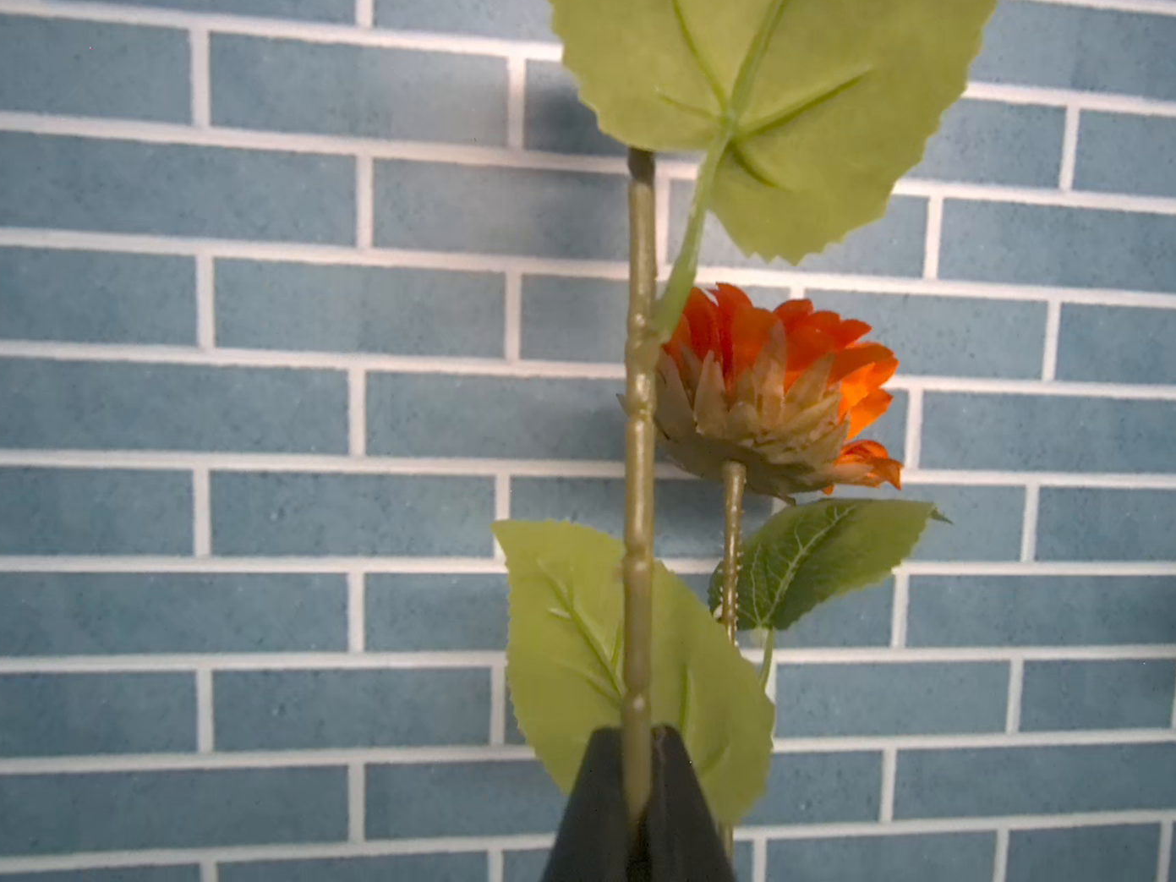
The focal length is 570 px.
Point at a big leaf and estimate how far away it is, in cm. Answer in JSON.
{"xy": [772, 2], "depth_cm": 7.4}
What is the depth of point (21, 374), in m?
0.22
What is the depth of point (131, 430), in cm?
23.0
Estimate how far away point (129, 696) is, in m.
0.24
